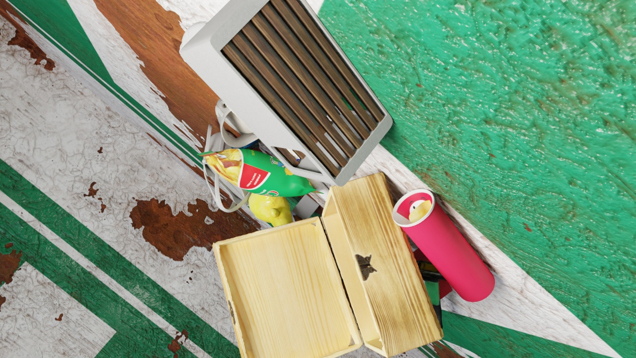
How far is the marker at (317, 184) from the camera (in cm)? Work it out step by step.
Edge pixels: (302, 159), (327, 197)
Real span across the view ≈ 10.2 cm
Span in the image = sqrt((327 - 302)^2 + (197 - 159)^2) = 45 px
Focal length ≈ 460 px
Distance from the camera = focal length * real span / span in the image = 460 * 10.2 / 45 = 104.3 cm
